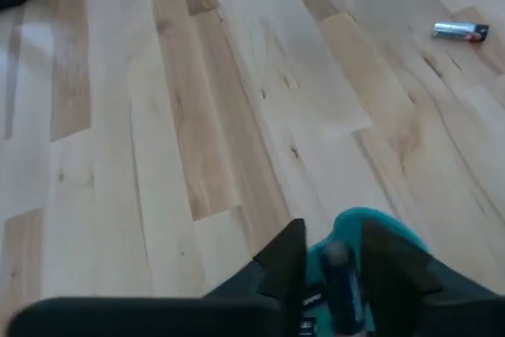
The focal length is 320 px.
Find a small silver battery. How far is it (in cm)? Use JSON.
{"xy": [471, 33], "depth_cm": 30.0}
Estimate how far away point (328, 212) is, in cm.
25.4
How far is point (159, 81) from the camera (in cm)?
34.7
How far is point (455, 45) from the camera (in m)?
0.308
